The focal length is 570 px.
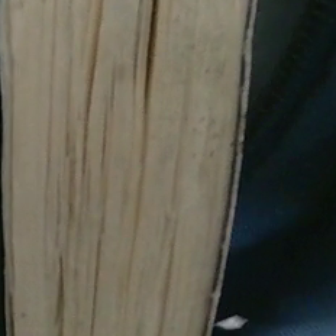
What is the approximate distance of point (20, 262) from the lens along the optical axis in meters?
0.048

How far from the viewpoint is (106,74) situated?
0.049 m

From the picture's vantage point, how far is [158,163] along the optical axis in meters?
0.051

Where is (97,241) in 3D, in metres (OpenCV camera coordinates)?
(-0.006, 0.007, 0.050)

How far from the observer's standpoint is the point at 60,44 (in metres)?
0.048

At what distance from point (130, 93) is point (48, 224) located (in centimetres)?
1.4

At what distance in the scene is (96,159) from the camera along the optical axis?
5.0 cm

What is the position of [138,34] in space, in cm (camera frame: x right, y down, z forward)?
(-0.3, -1.1, 5.1)

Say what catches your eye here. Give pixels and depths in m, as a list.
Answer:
- portrait book [116, 168]: 0.050 m

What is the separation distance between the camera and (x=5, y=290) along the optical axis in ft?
0.159

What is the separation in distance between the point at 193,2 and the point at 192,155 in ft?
0.043

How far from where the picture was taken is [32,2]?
1.86 inches

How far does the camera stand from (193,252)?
0.052m
